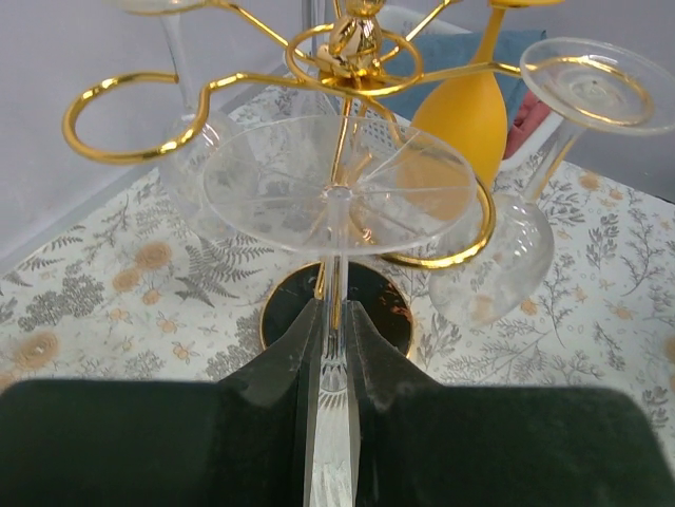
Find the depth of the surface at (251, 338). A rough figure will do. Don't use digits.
forty-two centimetres

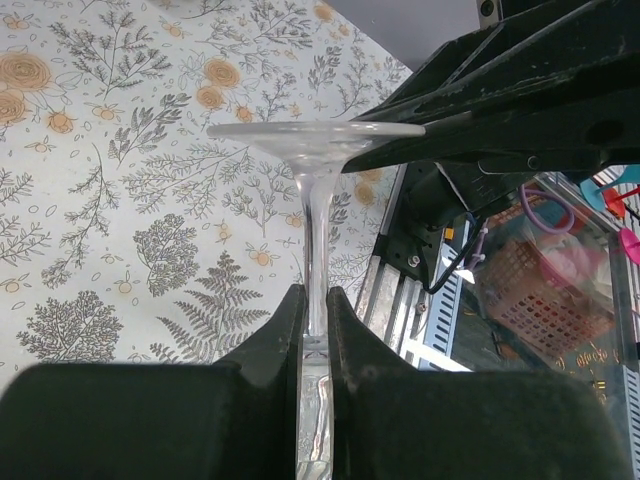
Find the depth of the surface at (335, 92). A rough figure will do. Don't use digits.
fifty-one centimetres

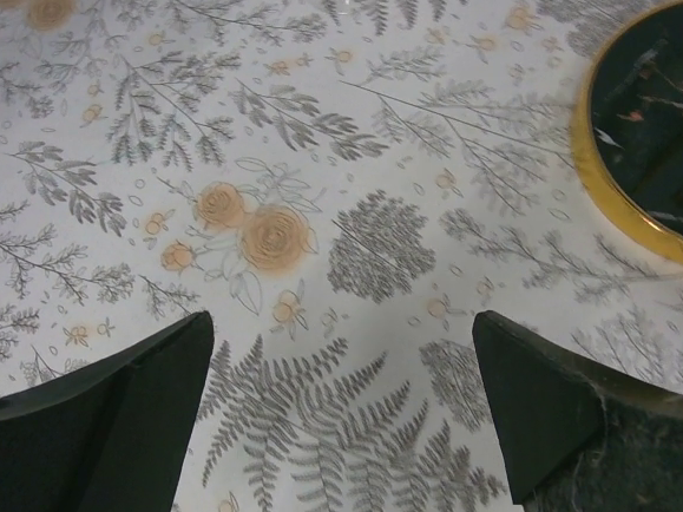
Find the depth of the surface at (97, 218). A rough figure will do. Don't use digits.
twenty-eight centimetres

